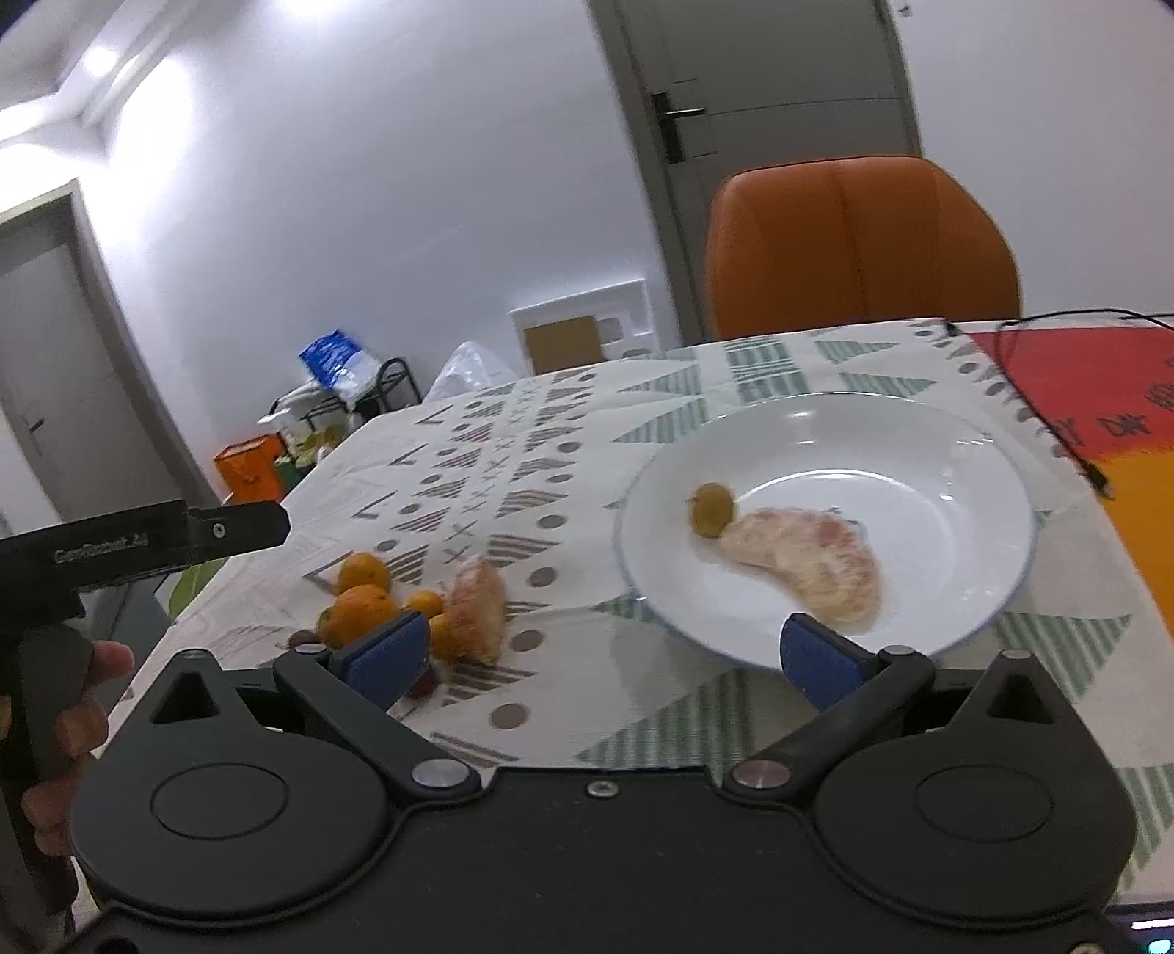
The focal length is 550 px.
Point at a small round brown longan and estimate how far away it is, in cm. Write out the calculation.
Position in the image: (711, 508)
Endpoints: (712, 483), (712, 538)
Apparent span = 538 - 483 = 55 px
True span ≈ 2.9 cm
Distance = focal length · true span / apparent span = 550 · 2.9 / 55 = 29.0 cm
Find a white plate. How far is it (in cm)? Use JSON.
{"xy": [935, 498], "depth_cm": 25.4}
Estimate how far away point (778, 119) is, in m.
1.28
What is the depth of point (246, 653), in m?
0.31
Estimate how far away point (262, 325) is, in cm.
191.3
